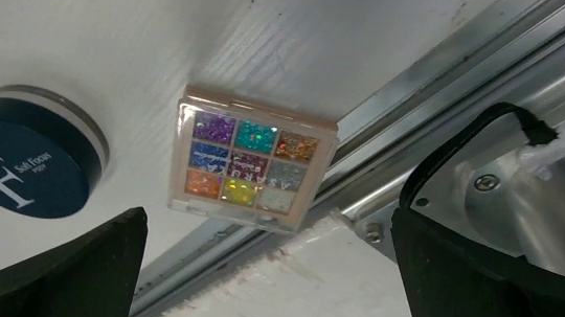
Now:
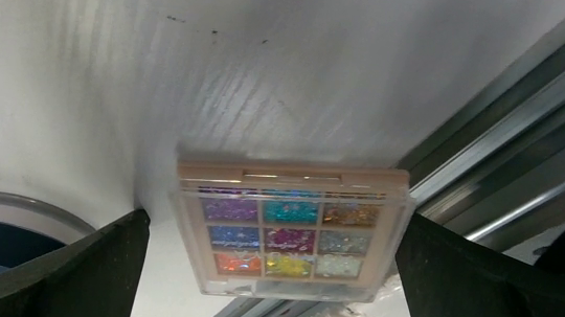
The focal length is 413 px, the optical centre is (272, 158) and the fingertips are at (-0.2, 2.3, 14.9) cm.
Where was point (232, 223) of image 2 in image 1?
[211, 142]
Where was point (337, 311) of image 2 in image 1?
[272, 252]
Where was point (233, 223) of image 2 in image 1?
[211, 142]
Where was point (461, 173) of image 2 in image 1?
[378, 150]
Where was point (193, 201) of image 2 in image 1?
[189, 115]
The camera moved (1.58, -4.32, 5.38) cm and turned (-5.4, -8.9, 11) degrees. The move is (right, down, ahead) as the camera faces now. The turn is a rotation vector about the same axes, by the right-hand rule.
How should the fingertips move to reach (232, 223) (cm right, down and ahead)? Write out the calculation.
Same point in image 1: (211, 142)
Lens distortion: small
Without the rotation = (211, 142) rotated by (5.4, 8.9, -11) degrees = (269, 109)
Shift in y = 109 - 223 = -114 px
Pixels from centre = 109 - 158 = -49 px
Depth = (focal length × move down - pixels from centre × move ahead) / shift = (413 × (-4.32) - (-49) × 5.38) / (-114) = (-1784.16 - (-263.62)) / (-114) = -1520.54 / (-114) = 13.3 cm
Right of the camera = (x - centre x) × depth / focal length = (232 - 272) × 13.3 / 413 = -1.3 cm
Down from the camera = (y - centre y) × depth / focal length = (223 - 158) × 13.3 / 413 = 2.1 cm
Offset = (right, down, depth) - fingertips = (-1.3, 2.1, 13.3) - (-0.2, 2.3, 14.9) = (-1.1, -0.2, -1.6) cm
Is that point where the fingertips would close? maybe
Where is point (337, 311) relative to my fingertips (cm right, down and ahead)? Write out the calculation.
Same point in image 1: (272, 252)
Lens distortion: small
Without the rotation = (272, 252) rotated by (5.4, 8.9, -11) degrees = (350, 205)
Shift in y = 205 - 311 = -106 px
Pixels from centre = 205 - 158 = 47 px
Depth = (focal length × move down - pixels from centre × move ahead) / shift = (413 × (-4.32) - 47 × 5.38) / (-106) = (-1784.16 - 252.86) / (-106) = -2037.02 / (-106) = 19.2 cm
Right of the camera = (x - centre x) × depth / focal length = (337 - 272) × 19.2 / 413 = 3.0 cm
Down from the camera = (y - centre y) × depth / focal length = (311 - 158) × 19.2 / 413 = 7.1 cm
Offset = (right, down, depth) - fingertips = (3.0, 7.1, 19.2) - (-0.2, 2.3, 14.9) = (3.2, 4.8, 4.3) cm
Is that point where the fingertips would close? no
